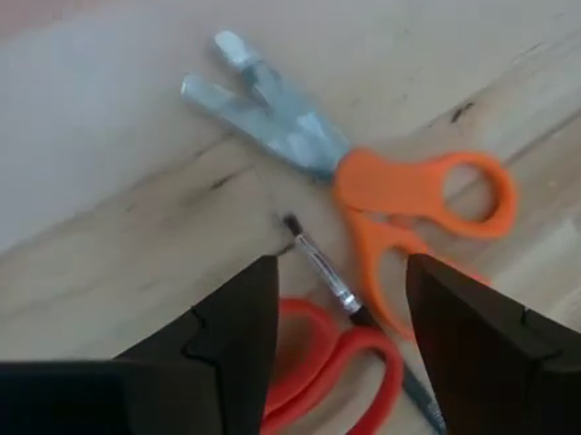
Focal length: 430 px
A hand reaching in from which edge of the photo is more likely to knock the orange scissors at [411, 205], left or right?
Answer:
Right
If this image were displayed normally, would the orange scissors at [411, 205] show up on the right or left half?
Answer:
Right
